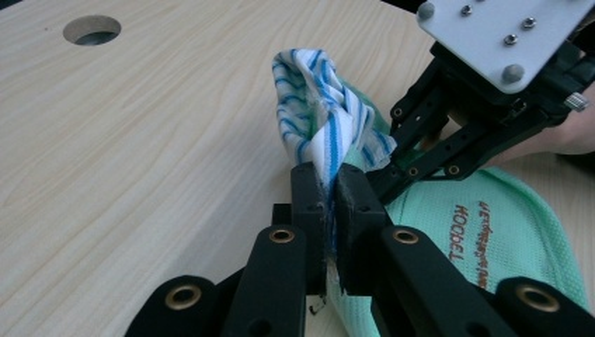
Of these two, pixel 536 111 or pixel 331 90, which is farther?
pixel 536 111

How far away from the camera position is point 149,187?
20.7 cm

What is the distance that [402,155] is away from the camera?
0.192 meters

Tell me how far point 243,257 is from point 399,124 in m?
0.129

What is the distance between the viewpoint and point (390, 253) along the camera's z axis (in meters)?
0.066

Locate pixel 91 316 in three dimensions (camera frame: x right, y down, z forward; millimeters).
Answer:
(-110, 80, 162)

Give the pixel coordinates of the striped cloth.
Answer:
(316, 120)

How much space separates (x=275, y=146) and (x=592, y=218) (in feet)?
0.851

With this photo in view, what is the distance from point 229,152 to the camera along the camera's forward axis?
23.1 cm

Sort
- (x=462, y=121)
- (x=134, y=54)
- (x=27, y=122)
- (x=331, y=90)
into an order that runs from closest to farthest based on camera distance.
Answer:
(x=331, y=90)
(x=462, y=121)
(x=27, y=122)
(x=134, y=54)

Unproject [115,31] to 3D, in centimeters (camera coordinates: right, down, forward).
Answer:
(-18.2, -13.8, 30.5)

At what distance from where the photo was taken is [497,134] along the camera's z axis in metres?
0.156

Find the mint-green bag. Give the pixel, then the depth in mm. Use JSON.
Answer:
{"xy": [484, 232], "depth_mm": 213}

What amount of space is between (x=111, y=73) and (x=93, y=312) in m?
0.193

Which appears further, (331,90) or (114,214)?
(114,214)

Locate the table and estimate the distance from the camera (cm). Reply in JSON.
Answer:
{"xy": [141, 153], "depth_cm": 22.1}

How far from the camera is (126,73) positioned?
26.2 cm

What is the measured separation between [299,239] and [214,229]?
0.139m

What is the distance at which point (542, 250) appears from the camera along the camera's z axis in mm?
210

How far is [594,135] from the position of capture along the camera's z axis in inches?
7.04
